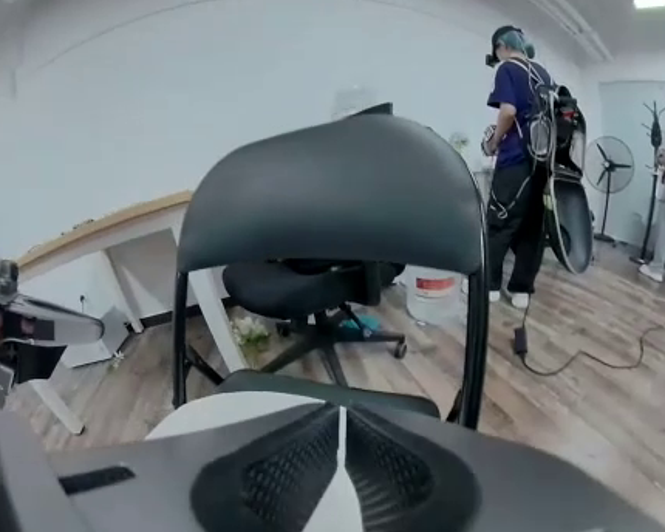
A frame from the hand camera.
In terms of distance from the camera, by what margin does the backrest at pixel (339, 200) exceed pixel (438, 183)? 35 mm
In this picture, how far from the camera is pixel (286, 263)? 835 mm
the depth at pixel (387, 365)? 888 mm
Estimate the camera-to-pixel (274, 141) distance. 310 mm
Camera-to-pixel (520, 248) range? 1060 mm
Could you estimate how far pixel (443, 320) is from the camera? 1099 mm
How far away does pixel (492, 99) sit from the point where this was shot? 863 mm
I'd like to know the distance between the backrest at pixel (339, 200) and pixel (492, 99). 1206 mm
